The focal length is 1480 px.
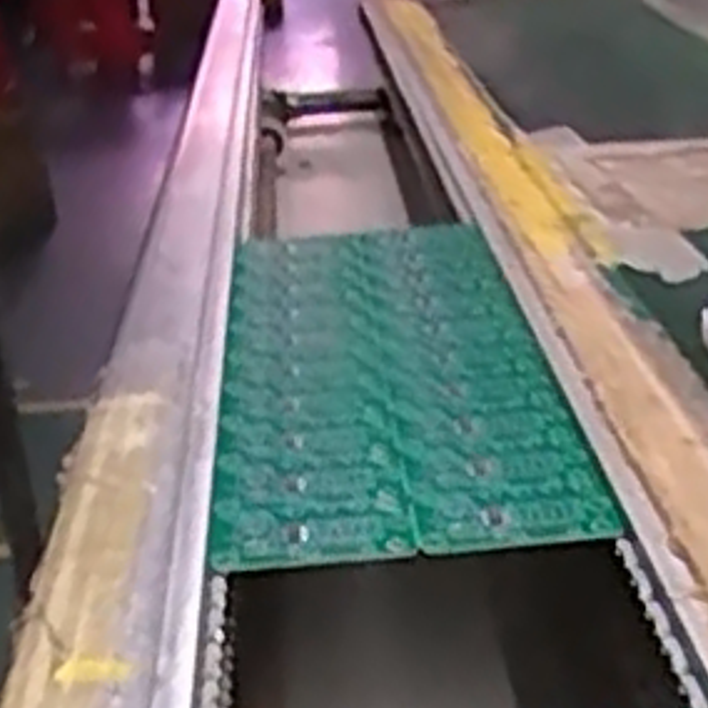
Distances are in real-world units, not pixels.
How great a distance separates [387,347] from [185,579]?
0.23 metres

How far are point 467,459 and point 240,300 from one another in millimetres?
245

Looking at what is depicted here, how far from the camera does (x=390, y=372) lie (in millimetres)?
617

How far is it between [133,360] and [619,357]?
0.693 feet

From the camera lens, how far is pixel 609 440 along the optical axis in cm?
51.5

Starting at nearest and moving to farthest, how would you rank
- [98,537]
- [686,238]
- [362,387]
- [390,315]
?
[98,537]
[362,387]
[390,315]
[686,238]

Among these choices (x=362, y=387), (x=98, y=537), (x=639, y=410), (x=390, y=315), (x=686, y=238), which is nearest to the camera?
(x=98, y=537)

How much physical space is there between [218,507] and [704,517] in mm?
159

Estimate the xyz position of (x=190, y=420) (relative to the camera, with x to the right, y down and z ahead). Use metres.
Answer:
(-0.060, 0.025, 0.550)

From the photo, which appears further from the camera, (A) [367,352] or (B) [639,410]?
(A) [367,352]

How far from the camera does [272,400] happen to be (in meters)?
0.59

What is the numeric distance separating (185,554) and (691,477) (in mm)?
160

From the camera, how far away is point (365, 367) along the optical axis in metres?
0.62

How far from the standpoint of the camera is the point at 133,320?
664 millimetres

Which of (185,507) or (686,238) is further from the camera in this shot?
(686,238)

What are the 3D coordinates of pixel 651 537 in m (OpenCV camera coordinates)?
(0.089, 0.055, 0.440)

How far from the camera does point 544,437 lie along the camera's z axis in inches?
20.74

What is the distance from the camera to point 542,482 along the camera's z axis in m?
0.49

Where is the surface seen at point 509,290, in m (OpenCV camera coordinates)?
(0.076, -0.031, 0.721)

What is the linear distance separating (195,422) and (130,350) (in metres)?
0.11

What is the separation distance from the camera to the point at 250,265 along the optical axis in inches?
31.18

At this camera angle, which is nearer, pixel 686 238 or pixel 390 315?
pixel 390 315

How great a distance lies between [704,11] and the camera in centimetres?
159.8
